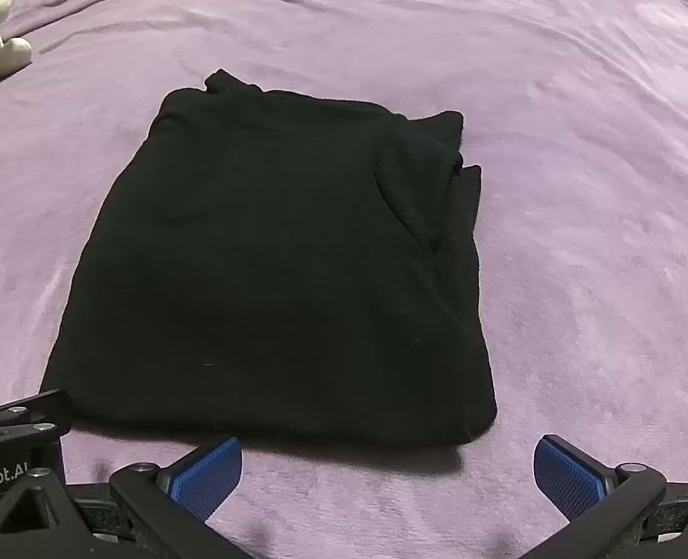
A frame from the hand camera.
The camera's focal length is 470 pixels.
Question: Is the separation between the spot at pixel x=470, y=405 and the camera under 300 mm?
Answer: Yes

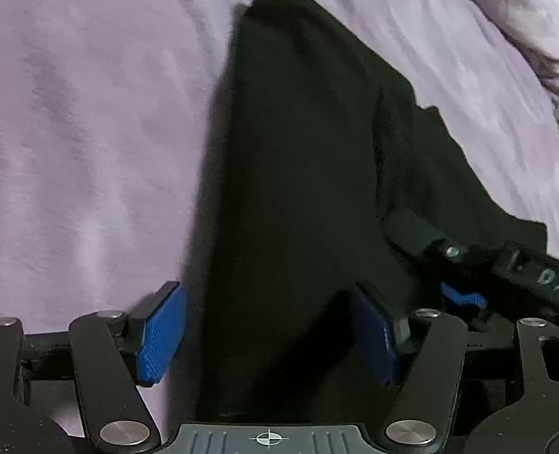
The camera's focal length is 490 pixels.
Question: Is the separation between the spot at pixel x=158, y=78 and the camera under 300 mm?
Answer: Yes

